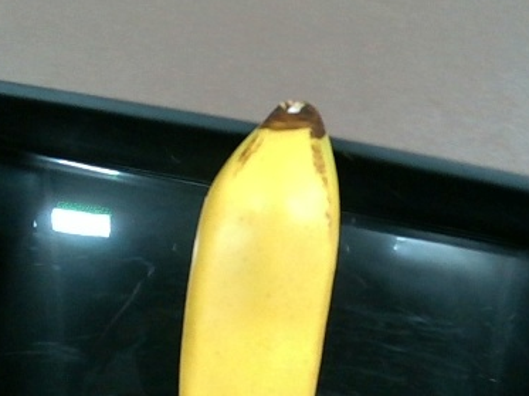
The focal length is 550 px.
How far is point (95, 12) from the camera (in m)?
0.242
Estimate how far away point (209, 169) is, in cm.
21.4
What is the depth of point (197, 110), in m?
0.242
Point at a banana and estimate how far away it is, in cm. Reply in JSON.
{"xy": [268, 229], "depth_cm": 12.6}
